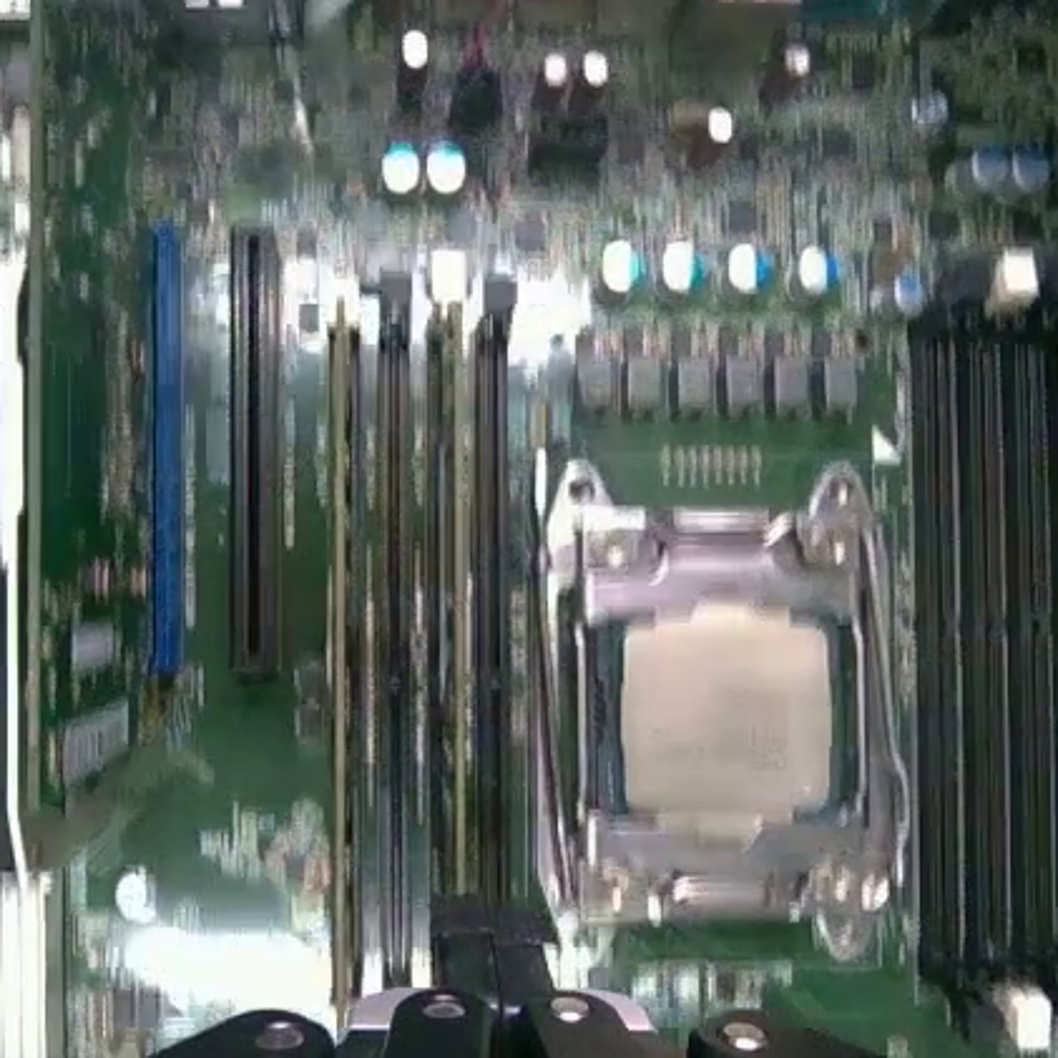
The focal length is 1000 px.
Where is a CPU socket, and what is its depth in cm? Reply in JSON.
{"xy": [719, 772], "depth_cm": 20.2}
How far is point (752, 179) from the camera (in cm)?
21.3
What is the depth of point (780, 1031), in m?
0.107
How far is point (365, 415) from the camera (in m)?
0.207
